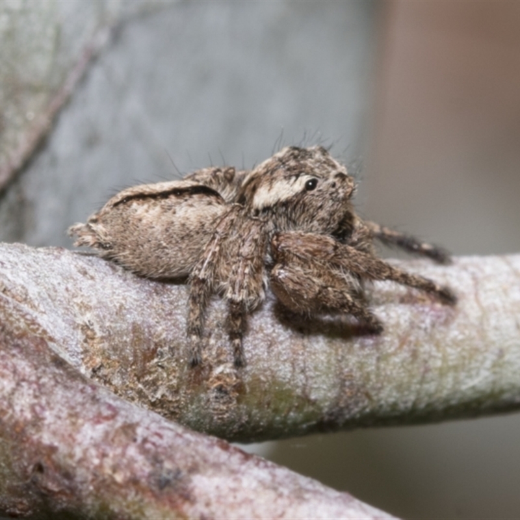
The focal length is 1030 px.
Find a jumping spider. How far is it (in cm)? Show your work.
Location: (256, 240)
Edge pixels: (71, 227), (448, 258)
Span in the image = √((448 − 71)² + (258 − 227)²) = 378 px
Real span ≈ 1.0 cm
Depth = focal length × real span ÷ span in the image = 1030 × 1.0 ÷ 378 = 2.7 cm
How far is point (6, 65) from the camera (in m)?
0.04
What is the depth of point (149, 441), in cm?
2.1
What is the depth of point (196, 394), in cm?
2.6
